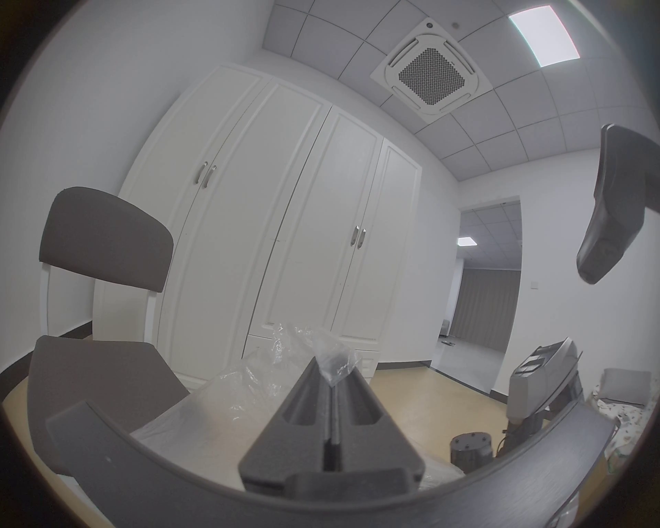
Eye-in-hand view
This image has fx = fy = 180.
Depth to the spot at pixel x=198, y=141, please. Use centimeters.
59.3 centimeters
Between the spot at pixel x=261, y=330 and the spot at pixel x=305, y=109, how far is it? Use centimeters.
117.6 centimeters
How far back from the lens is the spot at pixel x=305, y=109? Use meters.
0.790 meters
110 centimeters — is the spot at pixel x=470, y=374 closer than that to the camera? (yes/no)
No
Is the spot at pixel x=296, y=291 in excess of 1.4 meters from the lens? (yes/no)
No
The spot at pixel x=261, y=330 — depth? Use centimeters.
75.0 centimeters
